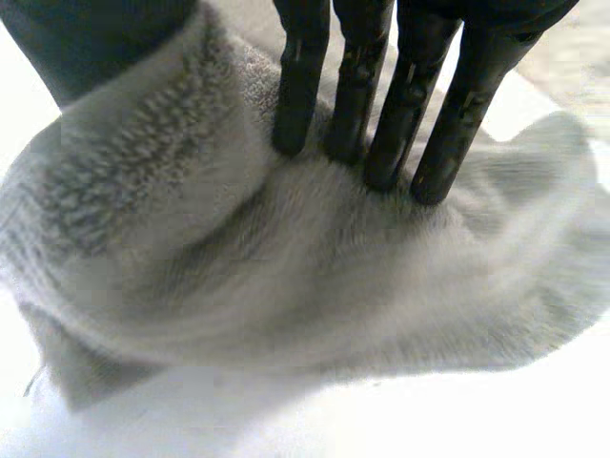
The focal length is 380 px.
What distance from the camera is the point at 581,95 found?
507mm

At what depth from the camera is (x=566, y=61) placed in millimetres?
508

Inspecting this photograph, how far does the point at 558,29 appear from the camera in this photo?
50.4 cm

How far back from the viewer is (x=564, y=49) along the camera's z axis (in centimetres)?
50.6

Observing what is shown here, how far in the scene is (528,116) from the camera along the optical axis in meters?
0.449

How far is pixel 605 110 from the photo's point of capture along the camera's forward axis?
49.3 centimetres
